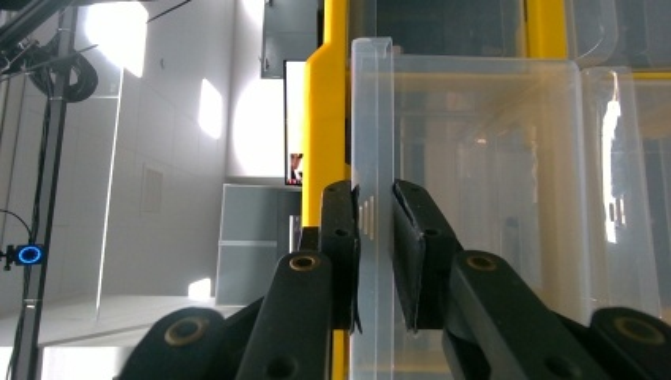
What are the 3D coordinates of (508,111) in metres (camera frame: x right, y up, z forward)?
(0.071, 0.032, 0.141)

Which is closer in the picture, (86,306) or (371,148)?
(371,148)

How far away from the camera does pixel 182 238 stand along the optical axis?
320.9 centimetres

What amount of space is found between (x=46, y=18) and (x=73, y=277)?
5.192 feet

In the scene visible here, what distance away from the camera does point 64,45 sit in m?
1.335

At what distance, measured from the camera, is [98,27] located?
1746mm

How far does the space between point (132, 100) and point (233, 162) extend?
1.381 m

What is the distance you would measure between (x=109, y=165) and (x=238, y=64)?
6.742 feet

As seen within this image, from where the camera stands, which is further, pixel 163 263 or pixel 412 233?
pixel 163 263

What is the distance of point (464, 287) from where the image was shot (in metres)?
0.068

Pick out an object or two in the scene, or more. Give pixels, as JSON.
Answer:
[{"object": "clear drawer", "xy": [369, 119]}]

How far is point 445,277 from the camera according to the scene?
79 mm

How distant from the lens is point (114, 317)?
1865 millimetres

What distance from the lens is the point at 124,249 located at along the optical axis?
2.532m

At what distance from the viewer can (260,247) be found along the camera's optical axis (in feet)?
6.345

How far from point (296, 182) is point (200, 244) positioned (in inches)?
87.40

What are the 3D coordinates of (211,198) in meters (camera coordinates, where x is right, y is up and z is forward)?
(-1.341, -0.092, 3.680)

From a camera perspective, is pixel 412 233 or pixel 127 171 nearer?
pixel 412 233
